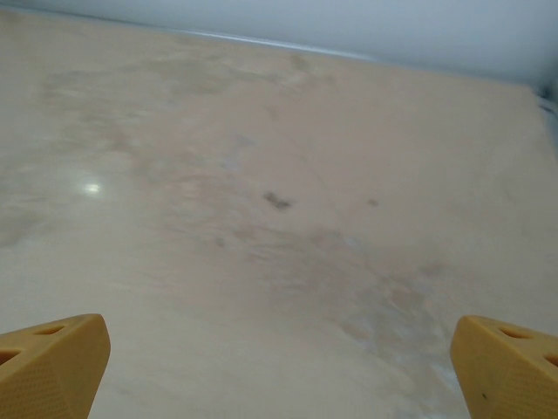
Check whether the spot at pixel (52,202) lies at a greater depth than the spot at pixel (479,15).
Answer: no
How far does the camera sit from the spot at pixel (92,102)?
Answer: 43.0 cm
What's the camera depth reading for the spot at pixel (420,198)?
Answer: 36.8 cm
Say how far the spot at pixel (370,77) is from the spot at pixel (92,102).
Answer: 37.2 cm
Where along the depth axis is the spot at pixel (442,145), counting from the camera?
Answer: 41.4 cm
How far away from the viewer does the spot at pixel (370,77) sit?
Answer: 48.4 cm
